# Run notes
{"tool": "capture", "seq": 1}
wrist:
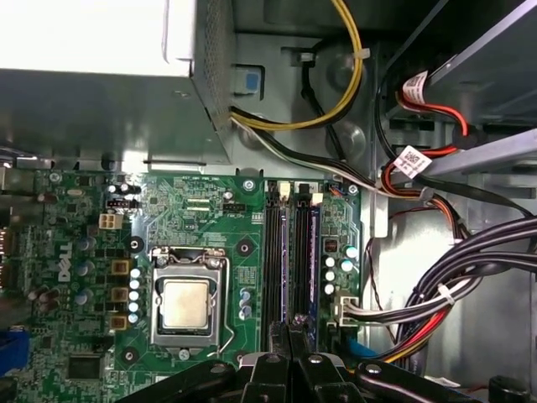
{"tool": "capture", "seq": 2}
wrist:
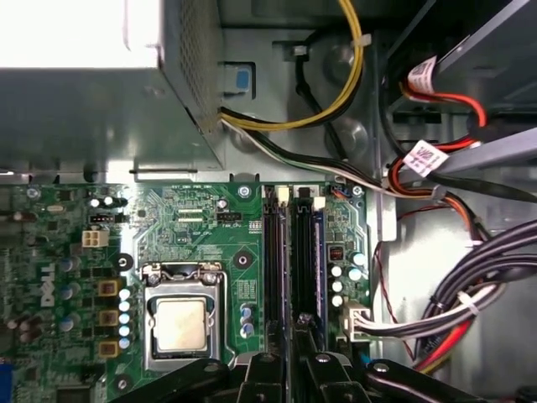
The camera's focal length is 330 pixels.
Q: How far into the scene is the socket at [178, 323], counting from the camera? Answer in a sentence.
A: The picture puts the socket at [178, 323] at a depth of 20.2 cm.
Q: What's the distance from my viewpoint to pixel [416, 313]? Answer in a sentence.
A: From where the picture was taken, pixel [416, 313] is about 23.0 cm away.
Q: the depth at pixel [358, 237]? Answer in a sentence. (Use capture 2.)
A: The picture puts pixel [358, 237] at a depth of 21.5 cm.
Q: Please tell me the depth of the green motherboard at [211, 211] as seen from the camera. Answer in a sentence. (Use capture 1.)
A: The camera is separated from the green motherboard at [211, 211] by 23.0 cm.
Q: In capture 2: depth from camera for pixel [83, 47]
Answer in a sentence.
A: The camera is separated from pixel [83, 47] by 7.1 cm.
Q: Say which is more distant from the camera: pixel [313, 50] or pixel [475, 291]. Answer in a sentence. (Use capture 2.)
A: For pixel [313, 50] versus pixel [475, 291], the deeper object is pixel [313, 50].
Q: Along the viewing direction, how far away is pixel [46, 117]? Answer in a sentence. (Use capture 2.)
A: The distance between the lens and pixel [46, 117] is 10.4 cm.
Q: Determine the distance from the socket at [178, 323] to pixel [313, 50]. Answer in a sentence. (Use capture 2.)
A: The 3D distance between the socket at [178, 323] and pixel [313, 50] comes to 20.2 cm.
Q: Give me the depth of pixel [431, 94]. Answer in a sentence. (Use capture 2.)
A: Pixel [431, 94] has a depth from the camera of 15.8 cm.
